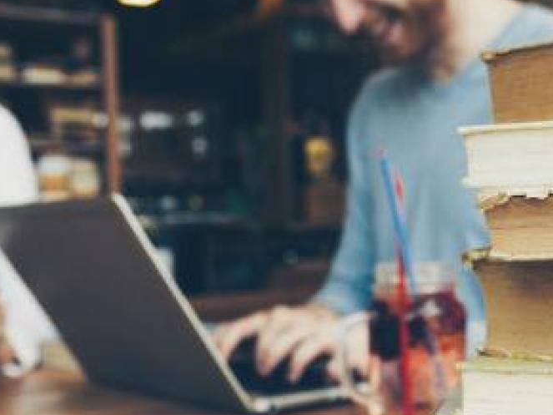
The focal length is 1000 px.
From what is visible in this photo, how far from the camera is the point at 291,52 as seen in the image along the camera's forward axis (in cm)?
714

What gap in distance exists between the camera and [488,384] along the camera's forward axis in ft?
1.65

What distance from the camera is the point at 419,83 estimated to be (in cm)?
192

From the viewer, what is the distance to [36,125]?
19.6 ft

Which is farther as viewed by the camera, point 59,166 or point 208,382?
point 59,166

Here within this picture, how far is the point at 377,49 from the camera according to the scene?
1866mm

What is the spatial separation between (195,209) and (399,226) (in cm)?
739

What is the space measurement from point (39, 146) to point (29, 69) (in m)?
0.44

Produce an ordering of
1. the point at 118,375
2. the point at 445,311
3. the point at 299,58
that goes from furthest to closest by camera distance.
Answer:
the point at 299,58
the point at 118,375
the point at 445,311

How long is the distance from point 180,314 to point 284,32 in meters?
6.17

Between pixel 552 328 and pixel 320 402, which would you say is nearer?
pixel 552 328

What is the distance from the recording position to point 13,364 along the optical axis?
1.51 m

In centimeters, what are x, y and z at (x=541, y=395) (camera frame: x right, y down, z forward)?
(13, 9, 49)

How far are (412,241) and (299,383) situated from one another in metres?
0.70

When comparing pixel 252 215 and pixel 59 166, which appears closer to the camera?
pixel 59 166

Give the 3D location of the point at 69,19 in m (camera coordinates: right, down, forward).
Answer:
(-1.15, -1.05, 5.75)

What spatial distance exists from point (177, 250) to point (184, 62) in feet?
14.6

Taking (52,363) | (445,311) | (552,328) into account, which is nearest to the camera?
(552,328)

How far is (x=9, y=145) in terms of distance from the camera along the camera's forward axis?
2360 mm

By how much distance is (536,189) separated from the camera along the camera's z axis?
1.67 ft

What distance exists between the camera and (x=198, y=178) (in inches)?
335

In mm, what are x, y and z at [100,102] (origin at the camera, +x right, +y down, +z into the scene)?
(-1033, -628, 6101)

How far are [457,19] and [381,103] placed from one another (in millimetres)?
243
